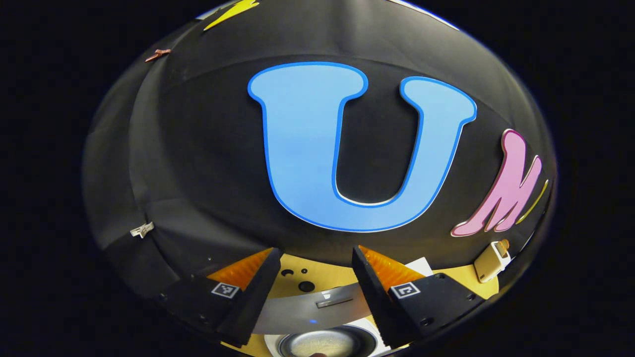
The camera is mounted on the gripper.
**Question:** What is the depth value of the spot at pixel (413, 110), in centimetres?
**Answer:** 16.8

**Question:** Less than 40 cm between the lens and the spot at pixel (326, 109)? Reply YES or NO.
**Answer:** YES

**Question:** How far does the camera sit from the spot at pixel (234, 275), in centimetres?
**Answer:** 8.6

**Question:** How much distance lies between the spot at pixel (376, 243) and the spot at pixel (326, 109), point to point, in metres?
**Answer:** 0.330

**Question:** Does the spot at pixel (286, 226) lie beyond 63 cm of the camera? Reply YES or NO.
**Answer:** NO

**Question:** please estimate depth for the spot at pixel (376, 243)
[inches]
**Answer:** 13.0

